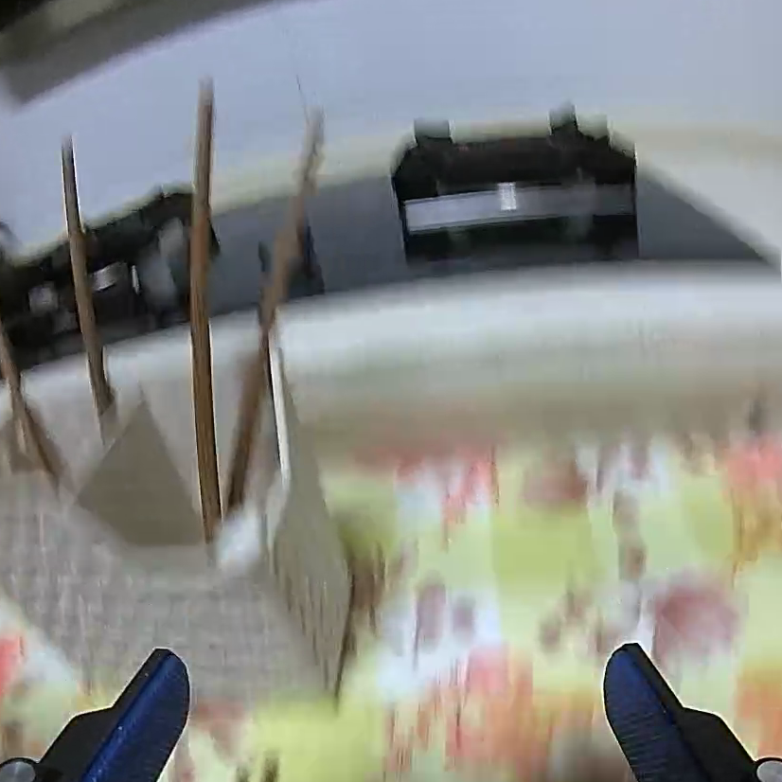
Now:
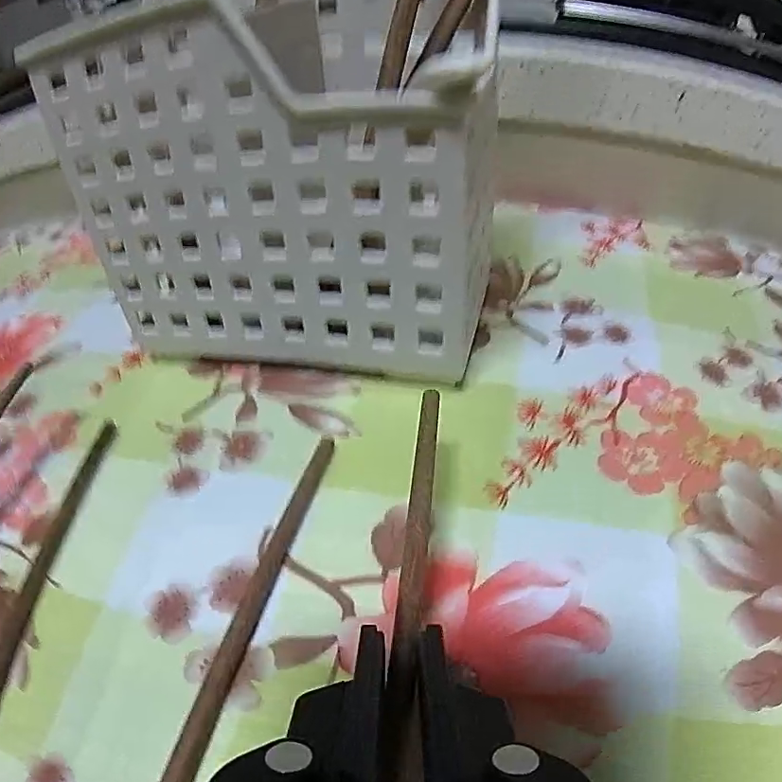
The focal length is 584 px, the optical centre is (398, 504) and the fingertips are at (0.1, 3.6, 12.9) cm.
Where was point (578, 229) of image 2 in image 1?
[434, 495]
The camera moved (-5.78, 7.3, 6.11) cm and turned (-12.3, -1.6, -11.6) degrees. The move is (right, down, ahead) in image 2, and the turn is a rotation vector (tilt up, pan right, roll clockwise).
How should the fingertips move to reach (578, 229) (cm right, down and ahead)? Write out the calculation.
Same point in image 1: (434, 495)
Lens distortion: too large to triangulate
Depth ≈ 28.3 cm
Right of the camera ≈ 9.9 cm
Down from the camera ≈ -15.0 cm
From the fingertips = (right, down, depth) - fingertips = (9.9, -15.0, 28.3) - (0.1, 3.6, 12.9) = (9.8, -18.6, 15.4) cm
Between the fingers? no
